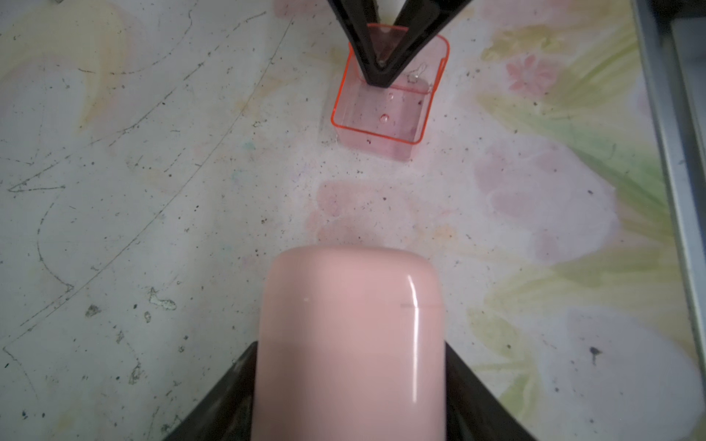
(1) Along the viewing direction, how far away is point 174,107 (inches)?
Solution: Approximately 7.3 in.
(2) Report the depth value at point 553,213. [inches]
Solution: Approximately 5.5 in.
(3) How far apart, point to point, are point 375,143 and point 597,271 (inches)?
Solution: Approximately 5.4 in.
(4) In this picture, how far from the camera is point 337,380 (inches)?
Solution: Approximately 2.7 in.
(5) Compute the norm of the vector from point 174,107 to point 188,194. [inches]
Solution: Approximately 2.7 in.
